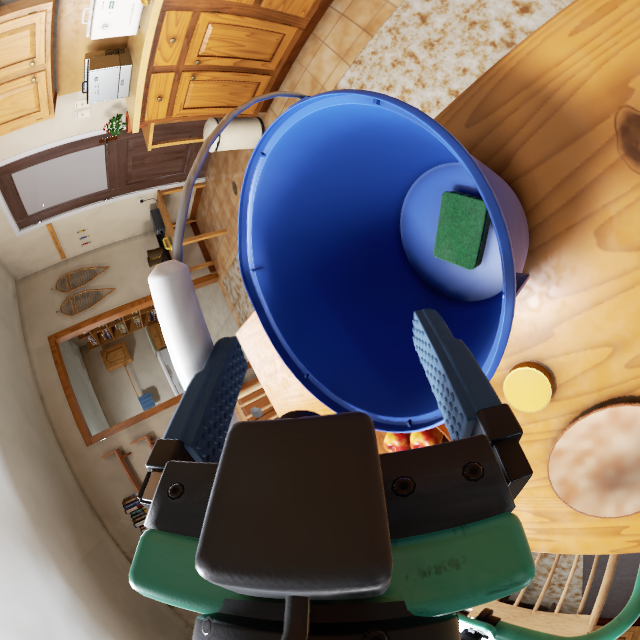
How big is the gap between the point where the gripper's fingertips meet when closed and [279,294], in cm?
23.0

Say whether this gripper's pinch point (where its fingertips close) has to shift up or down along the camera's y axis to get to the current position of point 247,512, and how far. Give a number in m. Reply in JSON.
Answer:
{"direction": "down", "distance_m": 0.017}

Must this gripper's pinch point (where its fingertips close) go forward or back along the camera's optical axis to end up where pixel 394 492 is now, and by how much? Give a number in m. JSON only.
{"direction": "back", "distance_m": 0.080}

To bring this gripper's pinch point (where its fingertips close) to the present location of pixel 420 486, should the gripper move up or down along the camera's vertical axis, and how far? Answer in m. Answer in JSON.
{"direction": "down", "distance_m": 0.023}

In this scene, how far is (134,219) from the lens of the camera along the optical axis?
8.567 feet

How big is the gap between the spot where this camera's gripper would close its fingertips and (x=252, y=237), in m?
0.226

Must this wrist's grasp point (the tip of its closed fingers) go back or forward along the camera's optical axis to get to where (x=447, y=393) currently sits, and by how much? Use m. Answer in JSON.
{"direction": "back", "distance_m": 0.045}

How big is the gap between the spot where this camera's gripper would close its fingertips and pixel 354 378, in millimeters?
197

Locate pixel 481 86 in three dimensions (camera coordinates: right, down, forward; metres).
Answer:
(0.208, -0.301, 0.254)

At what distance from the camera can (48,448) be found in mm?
1594

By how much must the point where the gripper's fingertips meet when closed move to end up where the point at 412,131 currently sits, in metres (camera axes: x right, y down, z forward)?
(0.078, -0.173, 0.084)

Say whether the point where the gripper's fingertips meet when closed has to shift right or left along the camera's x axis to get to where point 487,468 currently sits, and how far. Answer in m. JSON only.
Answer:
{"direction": "right", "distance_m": 0.031}

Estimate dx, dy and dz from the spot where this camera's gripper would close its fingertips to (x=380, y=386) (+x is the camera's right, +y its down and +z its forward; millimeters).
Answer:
(60, 60, 167)

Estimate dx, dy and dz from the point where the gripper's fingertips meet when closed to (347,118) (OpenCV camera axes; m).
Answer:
(0.019, -0.170, 0.069)

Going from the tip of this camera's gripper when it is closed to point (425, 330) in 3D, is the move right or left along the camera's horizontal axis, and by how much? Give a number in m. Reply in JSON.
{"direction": "right", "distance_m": 0.037}

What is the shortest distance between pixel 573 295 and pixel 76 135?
8.629ft

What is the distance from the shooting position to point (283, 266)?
0.348m

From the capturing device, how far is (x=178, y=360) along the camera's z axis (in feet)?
0.369

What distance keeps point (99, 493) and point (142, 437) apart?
2.680 ft

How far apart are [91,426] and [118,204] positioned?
3211 mm
